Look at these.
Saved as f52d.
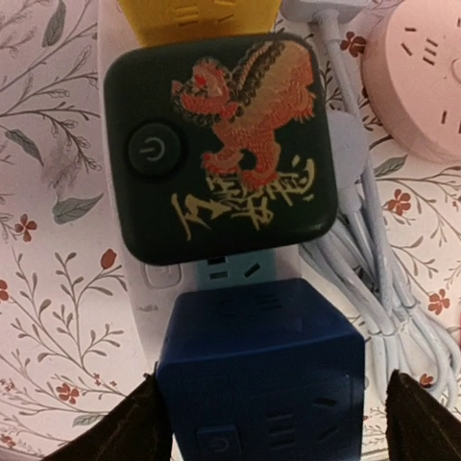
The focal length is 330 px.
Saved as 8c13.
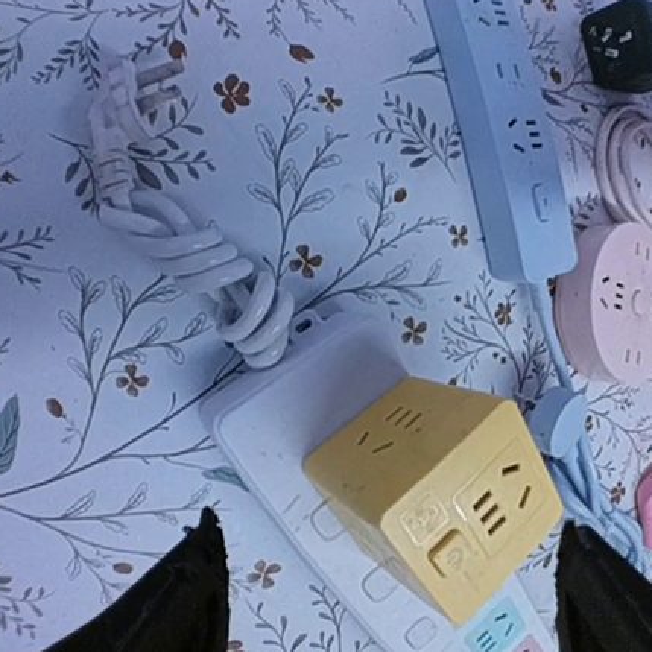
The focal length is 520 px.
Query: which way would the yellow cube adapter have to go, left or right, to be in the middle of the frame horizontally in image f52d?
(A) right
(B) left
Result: (A) right
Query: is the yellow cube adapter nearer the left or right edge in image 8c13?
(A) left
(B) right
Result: (B) right
